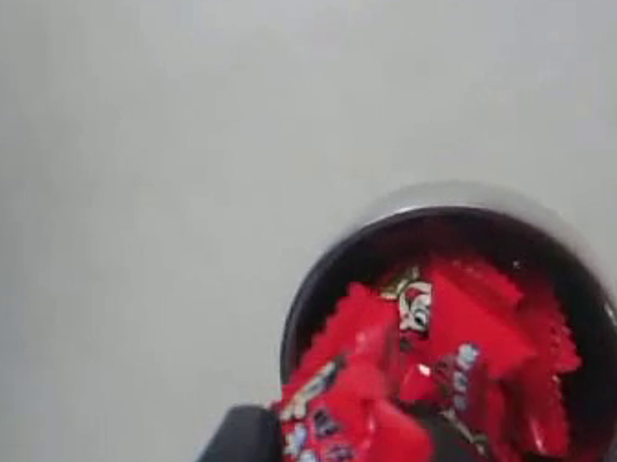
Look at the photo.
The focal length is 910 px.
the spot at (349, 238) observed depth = 178 mm
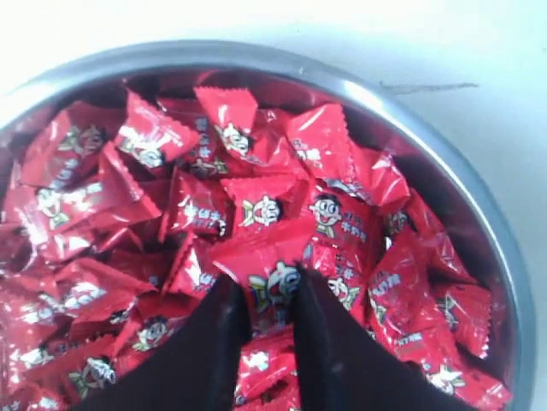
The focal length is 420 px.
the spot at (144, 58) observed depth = 128 mm
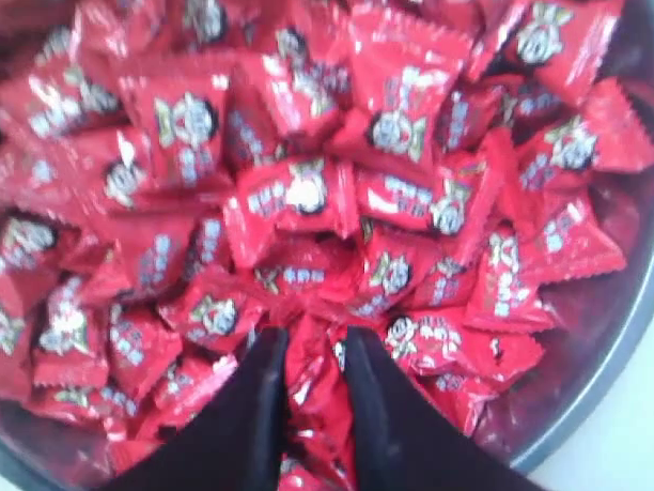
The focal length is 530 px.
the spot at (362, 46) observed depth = 140 mm
